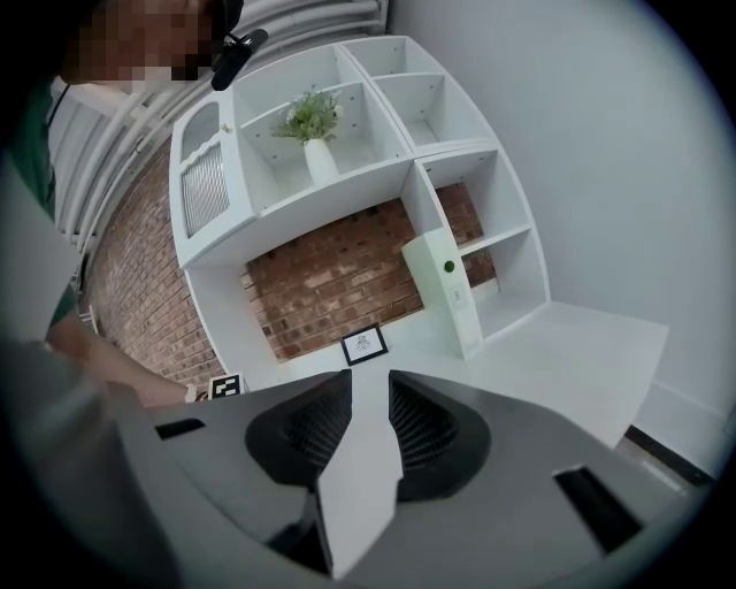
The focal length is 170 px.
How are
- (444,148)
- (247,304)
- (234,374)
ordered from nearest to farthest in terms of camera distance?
(234,374) → (444,148) → (247,304)

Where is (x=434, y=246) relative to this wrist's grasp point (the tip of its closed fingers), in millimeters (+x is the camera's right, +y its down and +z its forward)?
(150, -145, 253)

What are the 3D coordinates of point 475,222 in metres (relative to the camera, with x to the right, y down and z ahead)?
(0.485, -0.302, 0.687)

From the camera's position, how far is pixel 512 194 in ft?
1.28

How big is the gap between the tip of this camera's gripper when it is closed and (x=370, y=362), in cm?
51.4

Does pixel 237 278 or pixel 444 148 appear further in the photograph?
pixel 237 278

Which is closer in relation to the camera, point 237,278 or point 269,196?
point 269,196

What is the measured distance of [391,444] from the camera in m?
0.25

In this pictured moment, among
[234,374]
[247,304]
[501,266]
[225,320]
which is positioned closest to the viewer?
[234,374]

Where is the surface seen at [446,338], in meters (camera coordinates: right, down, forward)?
(0.230, 0.148, 0.475)

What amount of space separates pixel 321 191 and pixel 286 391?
0.42m

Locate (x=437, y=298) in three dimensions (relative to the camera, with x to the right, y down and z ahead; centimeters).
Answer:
(18.0, 2.5, 43.5)

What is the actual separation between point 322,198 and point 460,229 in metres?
0.60

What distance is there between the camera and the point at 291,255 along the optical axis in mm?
688

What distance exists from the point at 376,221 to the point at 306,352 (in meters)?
0.65

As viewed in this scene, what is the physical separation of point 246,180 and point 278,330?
0.61 metres

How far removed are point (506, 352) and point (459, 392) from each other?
414 mm

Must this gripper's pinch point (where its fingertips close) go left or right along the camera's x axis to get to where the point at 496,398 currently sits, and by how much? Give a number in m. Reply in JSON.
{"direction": "right", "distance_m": 0.062}

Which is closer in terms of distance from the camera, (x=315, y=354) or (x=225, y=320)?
(x=225, y=320)

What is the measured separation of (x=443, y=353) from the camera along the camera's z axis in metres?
0.46

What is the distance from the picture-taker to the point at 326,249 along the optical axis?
2.262 ft

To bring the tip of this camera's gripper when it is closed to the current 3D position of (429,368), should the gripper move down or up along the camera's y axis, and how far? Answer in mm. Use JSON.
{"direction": "down", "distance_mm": 161}

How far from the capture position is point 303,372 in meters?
0.65

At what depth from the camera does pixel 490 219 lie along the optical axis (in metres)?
0.53

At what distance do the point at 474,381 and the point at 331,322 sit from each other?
56.5 cm

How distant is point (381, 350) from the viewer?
0.60 m

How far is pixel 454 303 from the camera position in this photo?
374 mm
